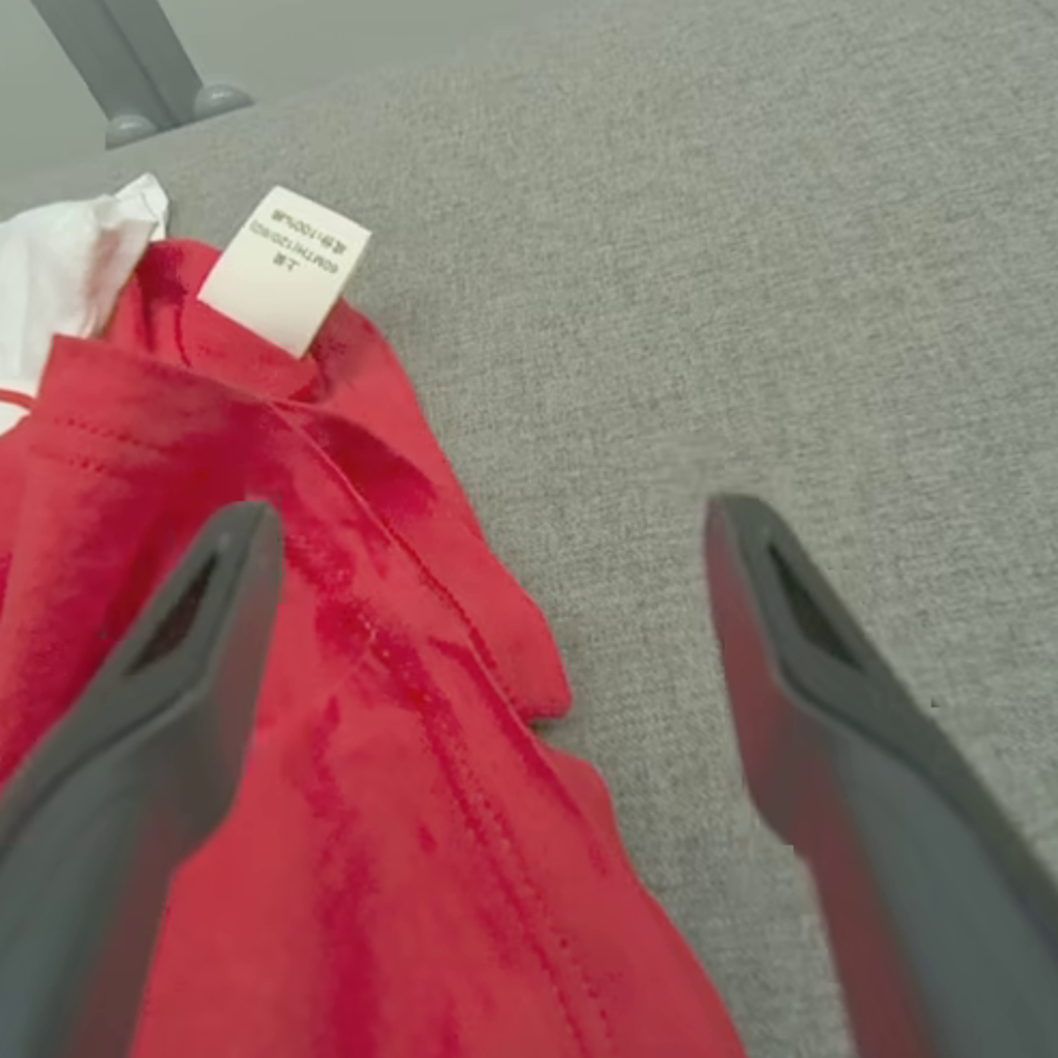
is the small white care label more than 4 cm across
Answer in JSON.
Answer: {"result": false}
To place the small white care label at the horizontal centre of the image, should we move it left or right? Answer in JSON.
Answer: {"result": "right"}
